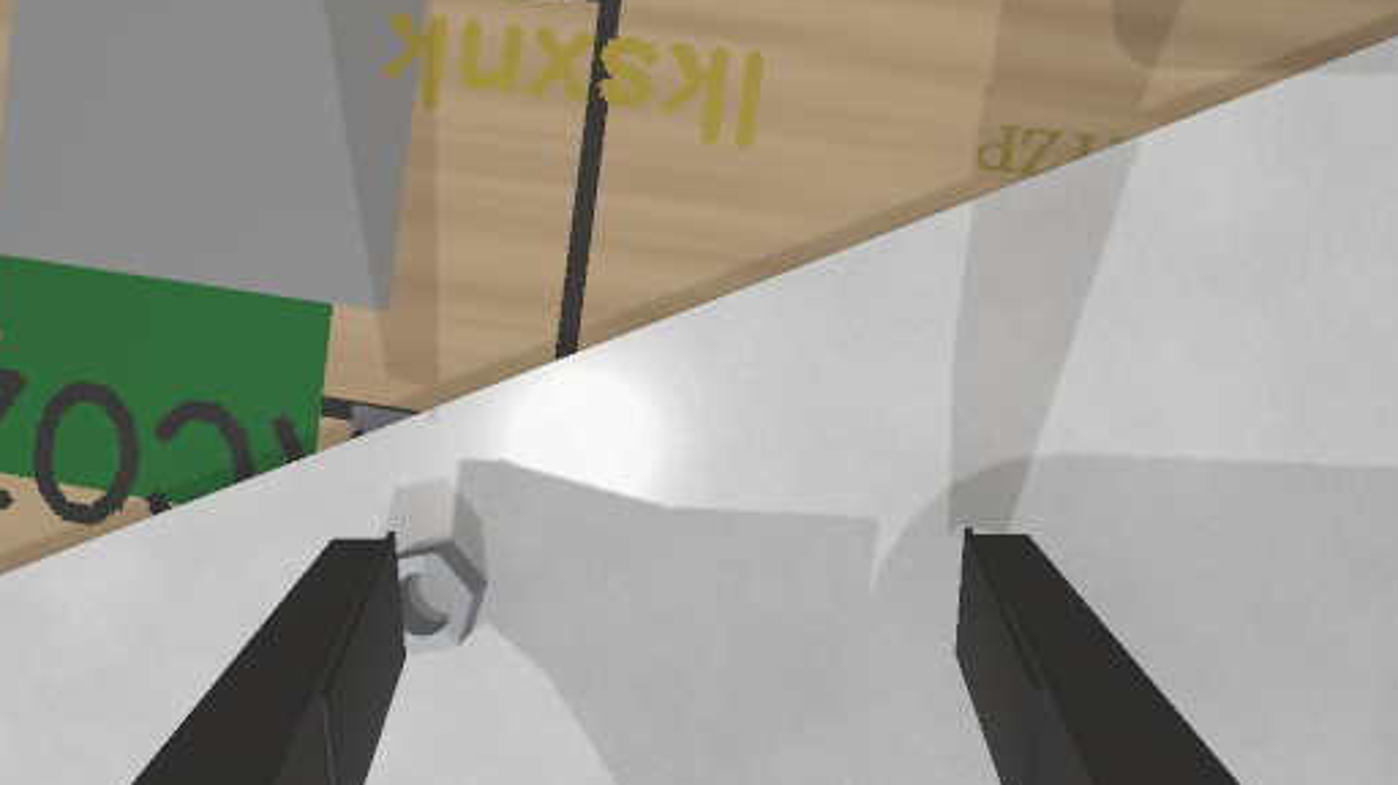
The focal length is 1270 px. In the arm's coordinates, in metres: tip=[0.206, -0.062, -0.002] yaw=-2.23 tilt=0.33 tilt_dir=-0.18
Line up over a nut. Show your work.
Nut: pixel (459, 590)
Going straight down, the gripper lands at: (699, 556)
Offset right in the picture ≈ -0.031 m
Offset up in the picture ≈ -0.004 m
Picture right, in the arm's axes = (cos(yaw), sin(yaw)) = (cos(-2.23), sin(-2.23)) = (-0.612, -0.790)
Picture up, in the arm's axes = (-sin(yaw), cos(yaw)) = (0.790, -0.612)
Move = offset right * picture right + offset up * picture up = -0.031 * (-0.612, -0.790) + (-0.004) * (0.790, -0.612) = (0.016, 0.027) m
New position = tip + move = (0.206, -0.062) + (0.016, 0.027) = (0.222, -0.035) m
Length of the move = sqrt(0.016^2 + 0.027^2) = 0.031 m
Lined up before the move (within 0.02 m)? 0.031 >= 0.02, so no
